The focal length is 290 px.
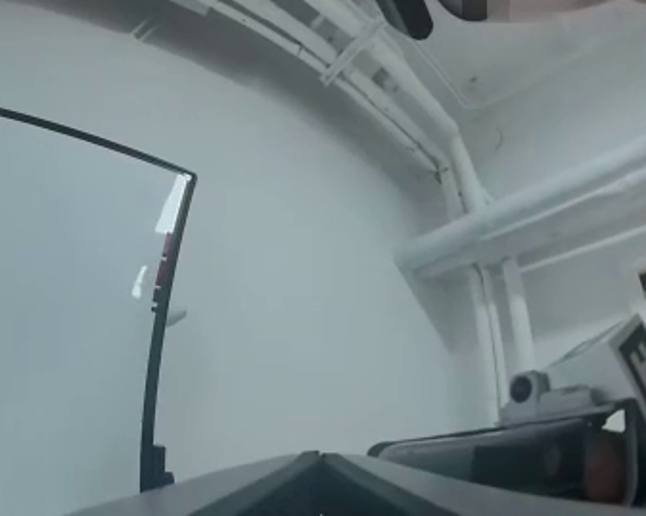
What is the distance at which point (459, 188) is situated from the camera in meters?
1.83

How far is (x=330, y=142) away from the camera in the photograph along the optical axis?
1688 mm

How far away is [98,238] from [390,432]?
1.31 metres

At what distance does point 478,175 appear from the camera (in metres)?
1.77

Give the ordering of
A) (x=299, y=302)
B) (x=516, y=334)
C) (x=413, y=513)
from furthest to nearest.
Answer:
1. (x=516, y=334)
2. (x=299, y=302)
3. (x=413, y=513)

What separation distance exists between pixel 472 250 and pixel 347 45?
1222mm

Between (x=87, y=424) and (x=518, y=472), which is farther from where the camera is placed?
(x=87, y=424)

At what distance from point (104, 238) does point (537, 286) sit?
6.316 feet

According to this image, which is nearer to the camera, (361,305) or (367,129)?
(361,305)

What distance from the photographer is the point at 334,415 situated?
3.300ft

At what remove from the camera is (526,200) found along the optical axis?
3.875 feet

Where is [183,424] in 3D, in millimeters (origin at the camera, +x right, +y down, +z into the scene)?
(-398, 456, 675)

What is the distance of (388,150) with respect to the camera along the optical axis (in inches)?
85.28

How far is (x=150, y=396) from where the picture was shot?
0.41 m

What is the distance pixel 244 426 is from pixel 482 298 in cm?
140.6

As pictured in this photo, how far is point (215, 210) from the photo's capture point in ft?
3.37

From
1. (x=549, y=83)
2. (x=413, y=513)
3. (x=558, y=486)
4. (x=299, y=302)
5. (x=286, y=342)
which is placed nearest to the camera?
(x=413, y=513)

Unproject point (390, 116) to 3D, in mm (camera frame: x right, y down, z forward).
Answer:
(386, -838, 1638)

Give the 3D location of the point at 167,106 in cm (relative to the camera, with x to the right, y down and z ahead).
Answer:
(-61.8, -63.5, 106.2)

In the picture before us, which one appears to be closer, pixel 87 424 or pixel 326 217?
pixel 87 424

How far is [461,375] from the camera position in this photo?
5.466 ft

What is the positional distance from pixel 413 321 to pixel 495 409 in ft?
2.15

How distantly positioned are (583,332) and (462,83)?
1.83 m
